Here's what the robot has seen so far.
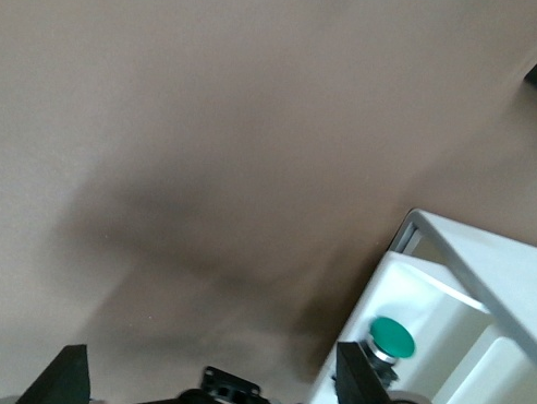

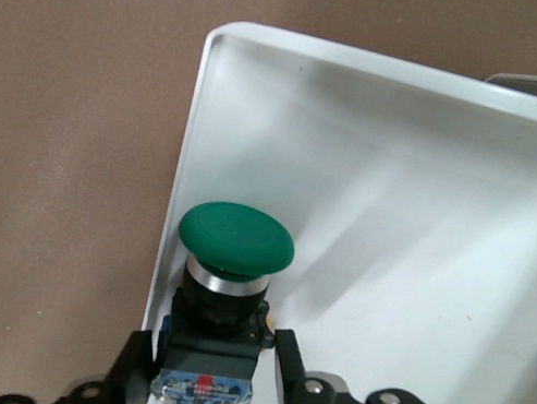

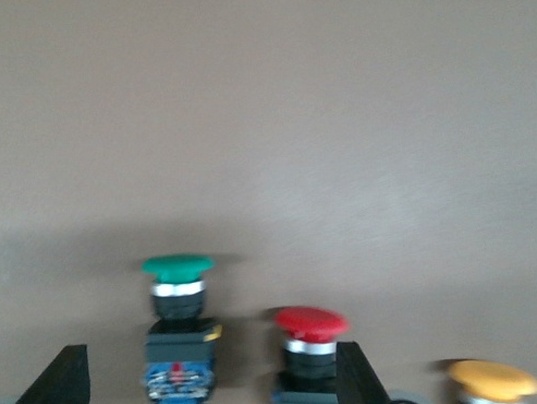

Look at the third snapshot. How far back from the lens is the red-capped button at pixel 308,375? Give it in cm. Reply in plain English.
The picture puts the red-capped button at pixel 308,375 at a depth of 22.1 centimeters.
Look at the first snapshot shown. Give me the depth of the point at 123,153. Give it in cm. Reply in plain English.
The z-distance from the camera to the point at 123,153 is 36.6 centimeters.
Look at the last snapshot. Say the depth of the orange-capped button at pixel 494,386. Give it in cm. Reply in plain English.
The orange-capped button at pixel 494,386 sits 22.4 centimeters from the camera.
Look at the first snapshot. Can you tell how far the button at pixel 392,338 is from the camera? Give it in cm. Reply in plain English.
The estimated depth of the button at pixel 392,338 from the camera is 36.4 centimeters.
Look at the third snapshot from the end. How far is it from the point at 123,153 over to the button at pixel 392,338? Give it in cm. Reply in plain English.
The point at 123,153 and the button at pixel 392,338 sit about 28.2 centimeters from each other.
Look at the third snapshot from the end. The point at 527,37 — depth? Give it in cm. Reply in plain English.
The camera is separated from the point at 527,37 by 34.4 centimeters.
